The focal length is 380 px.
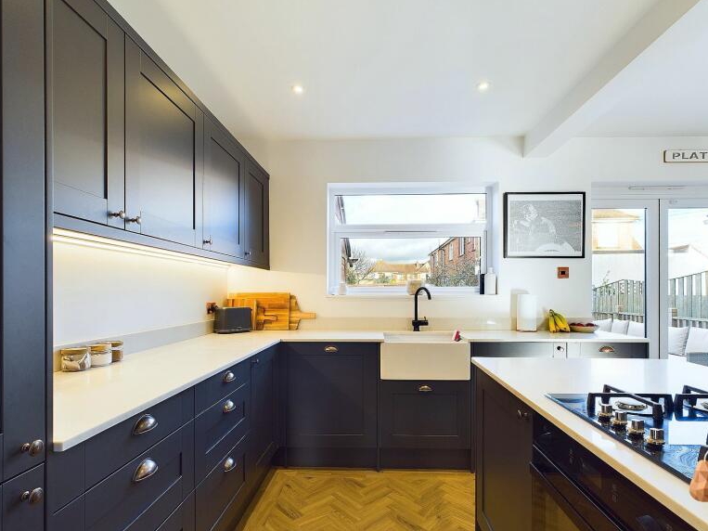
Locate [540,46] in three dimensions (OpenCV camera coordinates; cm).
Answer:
(98, -115, 195)

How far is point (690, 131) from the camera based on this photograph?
310cm

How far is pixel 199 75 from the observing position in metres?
2.26

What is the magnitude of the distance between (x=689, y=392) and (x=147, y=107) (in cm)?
212

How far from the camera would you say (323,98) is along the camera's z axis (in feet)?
8.37

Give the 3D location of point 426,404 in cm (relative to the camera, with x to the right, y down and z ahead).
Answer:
(50, 95, 257)

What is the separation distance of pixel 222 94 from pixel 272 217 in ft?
3.56

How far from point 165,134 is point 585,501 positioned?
1.92 m

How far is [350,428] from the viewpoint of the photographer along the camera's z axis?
2595mm

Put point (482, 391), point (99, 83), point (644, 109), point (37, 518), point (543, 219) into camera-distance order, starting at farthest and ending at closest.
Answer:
point (543, 219) → point (644, 109) → point (482, 391) → point (99, 83) → point (37, 518)

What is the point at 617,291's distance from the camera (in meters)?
3.42

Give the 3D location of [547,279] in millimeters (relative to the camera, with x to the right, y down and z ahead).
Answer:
(1674, 126, 3220)

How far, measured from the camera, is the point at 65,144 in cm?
109

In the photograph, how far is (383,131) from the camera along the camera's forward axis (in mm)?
3089

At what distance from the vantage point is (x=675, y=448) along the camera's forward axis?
0.74 meters

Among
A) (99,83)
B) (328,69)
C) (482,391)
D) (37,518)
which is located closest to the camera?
(37,518)

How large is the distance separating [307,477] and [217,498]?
964mm

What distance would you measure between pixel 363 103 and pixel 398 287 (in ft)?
5.28

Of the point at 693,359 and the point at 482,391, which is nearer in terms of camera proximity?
the point at 482,391

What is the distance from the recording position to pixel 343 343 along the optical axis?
2.61 meters

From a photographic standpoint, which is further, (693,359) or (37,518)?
(693,359)

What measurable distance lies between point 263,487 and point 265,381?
26.9 inches
